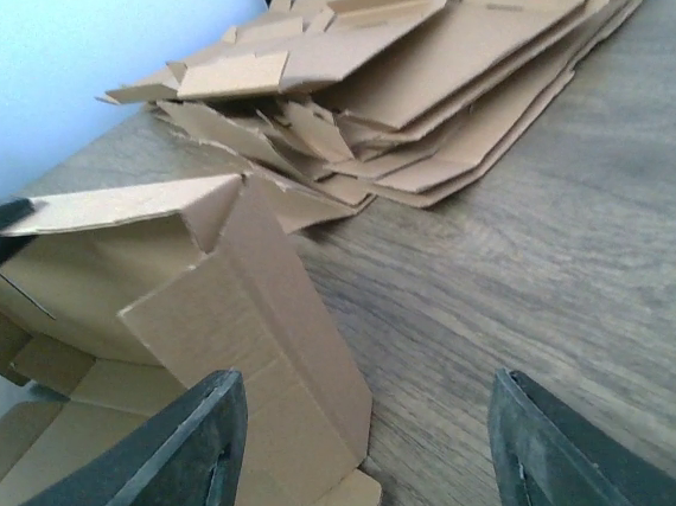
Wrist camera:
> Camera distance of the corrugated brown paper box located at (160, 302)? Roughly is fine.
0.12 m
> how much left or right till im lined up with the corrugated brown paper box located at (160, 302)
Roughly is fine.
left 0.05 m
